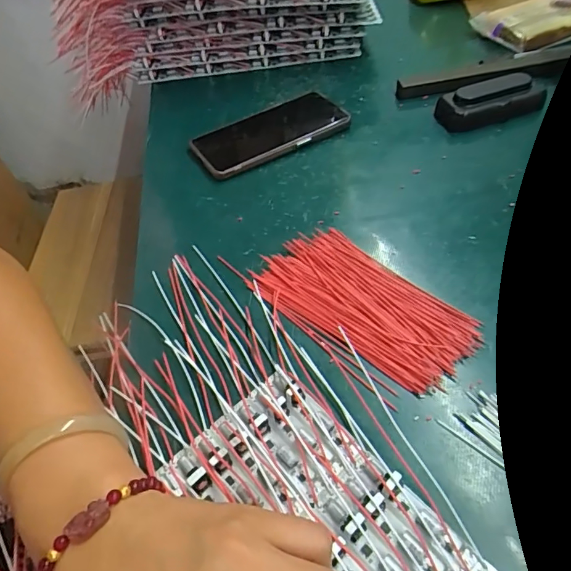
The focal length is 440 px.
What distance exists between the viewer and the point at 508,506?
0.24m

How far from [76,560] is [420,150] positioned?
0.42 metres

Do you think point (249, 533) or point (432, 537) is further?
point (432, 537)

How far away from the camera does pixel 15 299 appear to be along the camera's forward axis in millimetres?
274

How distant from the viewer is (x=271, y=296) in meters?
0.34

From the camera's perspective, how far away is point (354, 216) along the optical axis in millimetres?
387

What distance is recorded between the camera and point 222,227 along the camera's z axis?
0.40 meters

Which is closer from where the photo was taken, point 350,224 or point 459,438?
point 459,438

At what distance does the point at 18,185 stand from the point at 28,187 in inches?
1.53

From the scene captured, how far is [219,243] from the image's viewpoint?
1.256 feet

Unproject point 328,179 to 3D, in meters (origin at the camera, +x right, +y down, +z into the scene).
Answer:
(0.041, -0.101, 0.426)

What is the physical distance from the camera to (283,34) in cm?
55.5

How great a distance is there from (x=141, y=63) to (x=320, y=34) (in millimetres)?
234

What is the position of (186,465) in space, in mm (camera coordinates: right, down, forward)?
(-57, 104, 256)

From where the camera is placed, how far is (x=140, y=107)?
4.466 ft

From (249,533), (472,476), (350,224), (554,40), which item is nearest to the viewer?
(249,533)

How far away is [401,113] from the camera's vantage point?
49.7 cm

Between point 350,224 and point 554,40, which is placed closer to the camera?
point 350,224

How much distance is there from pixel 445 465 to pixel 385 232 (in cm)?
18.9

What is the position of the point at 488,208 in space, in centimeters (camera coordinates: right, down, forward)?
(17.4, -6.7, 38.3)

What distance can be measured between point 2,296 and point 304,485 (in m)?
0.21

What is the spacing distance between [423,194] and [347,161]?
8.3 centimetres

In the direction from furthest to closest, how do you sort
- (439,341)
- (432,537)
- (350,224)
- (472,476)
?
(350,224) → (439,341) → (472,476) → (432,537)
